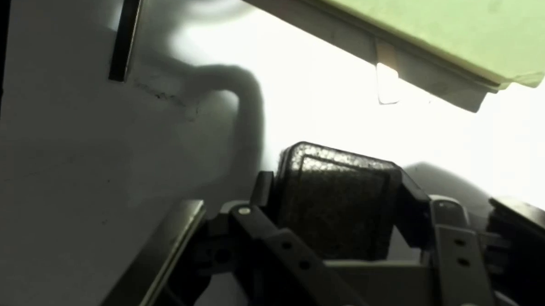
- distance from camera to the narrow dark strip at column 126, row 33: 18.7 centimeters
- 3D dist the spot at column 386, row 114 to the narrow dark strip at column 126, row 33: 14.7 centimeters
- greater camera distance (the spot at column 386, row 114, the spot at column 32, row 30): the spot at column 32, row 30
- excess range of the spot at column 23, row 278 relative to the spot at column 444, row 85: 2.6 centimeters
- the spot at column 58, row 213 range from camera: 19.3 centimeters
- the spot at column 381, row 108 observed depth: 17.0 centimeters
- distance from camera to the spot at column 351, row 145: 17.4 centimeters
